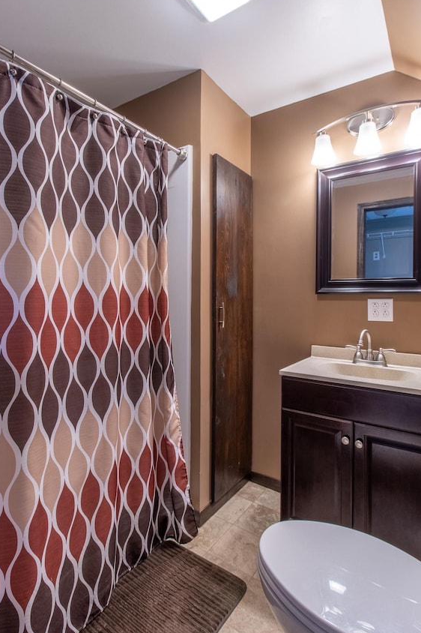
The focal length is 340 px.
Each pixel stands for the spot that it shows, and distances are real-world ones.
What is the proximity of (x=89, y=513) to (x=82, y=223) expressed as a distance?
1133 millimetres

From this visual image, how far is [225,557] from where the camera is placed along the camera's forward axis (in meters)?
1.69

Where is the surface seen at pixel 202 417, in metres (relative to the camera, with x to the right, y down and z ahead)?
(-0.04, 0.54, 1.88)

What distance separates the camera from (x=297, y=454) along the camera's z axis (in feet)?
5.47

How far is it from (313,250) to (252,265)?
1.37 ft

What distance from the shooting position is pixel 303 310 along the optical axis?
6.92 feet

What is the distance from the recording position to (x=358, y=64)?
174 centimetres

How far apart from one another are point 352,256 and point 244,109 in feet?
3.91

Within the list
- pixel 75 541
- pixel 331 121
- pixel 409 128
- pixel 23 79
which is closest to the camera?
pixel 23 79

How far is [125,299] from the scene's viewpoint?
1506 millimetres

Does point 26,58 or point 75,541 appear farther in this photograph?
point 26,58

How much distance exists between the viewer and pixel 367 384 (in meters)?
1.47

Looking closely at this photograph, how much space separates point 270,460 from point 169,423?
924mm

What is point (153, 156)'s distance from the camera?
1658 millimetres

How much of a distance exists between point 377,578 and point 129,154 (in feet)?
5.72

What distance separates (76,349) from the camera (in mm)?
1317

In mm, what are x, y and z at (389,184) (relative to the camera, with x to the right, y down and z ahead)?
(958, -709, 1797)

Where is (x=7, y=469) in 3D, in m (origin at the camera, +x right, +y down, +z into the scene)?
(-0.65, 0.49, 1.13)

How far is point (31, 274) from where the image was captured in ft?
3.80

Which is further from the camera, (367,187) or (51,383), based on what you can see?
(367,187)

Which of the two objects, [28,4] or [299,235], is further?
[299,235]

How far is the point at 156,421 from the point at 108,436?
1.15 feet

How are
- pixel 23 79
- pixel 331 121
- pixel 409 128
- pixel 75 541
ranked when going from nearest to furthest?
pixel 23 79
pixel 75 541
pixel 409 128
pixel 331 121
